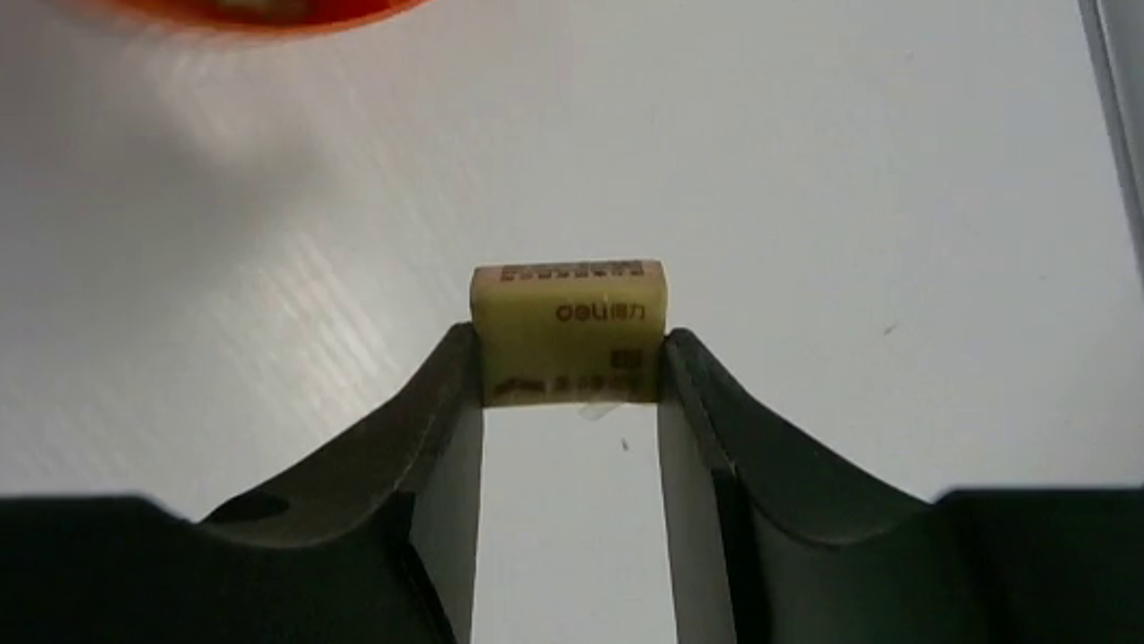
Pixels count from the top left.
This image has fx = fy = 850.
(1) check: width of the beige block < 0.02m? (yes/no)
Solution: No
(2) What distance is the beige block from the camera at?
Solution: Approx. 0.138m
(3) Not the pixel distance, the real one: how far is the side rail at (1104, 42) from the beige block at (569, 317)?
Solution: Approx. 0.486m
